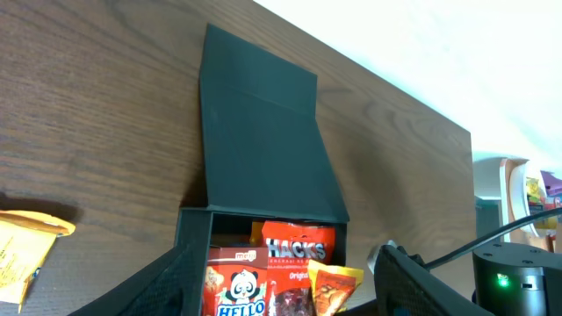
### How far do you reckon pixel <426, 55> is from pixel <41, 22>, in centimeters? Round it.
58 centimeters.

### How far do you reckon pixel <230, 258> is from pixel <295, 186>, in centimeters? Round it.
12 centimeters.

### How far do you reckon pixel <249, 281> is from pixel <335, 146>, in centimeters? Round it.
29 centimeters.

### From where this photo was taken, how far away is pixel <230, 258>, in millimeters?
273 millimeters.

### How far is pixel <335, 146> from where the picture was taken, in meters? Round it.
0.50 meters.

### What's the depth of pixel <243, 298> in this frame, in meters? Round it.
0.27 meters.

